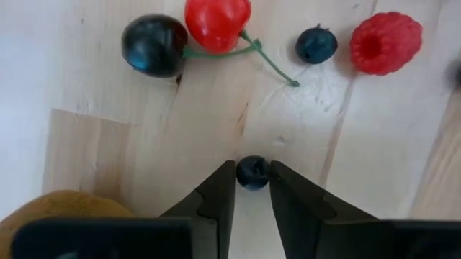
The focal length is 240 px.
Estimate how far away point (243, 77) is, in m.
0.10
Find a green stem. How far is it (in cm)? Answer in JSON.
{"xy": [268, 59], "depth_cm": 10.2}
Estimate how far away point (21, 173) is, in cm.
11.0
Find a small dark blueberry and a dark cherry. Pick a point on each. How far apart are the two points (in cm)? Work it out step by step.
Small dark blueberry: pixel (251, 171), depth ≈ 10.3 cm
Dark cherry: pixel (153, 45), depth ≈ 8.4 cm
Gap in the image plane ≈ 6.1 cm
Depth gap = 10.3 - 8.4 = 1.9 cm
Straight-line distance = √(gap in the image plane² + depth gap²) = √(6.1² + 1.9²) = 6.4 cm
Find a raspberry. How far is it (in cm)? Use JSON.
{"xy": [385, 42], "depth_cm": 8.3}
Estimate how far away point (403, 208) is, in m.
0.11
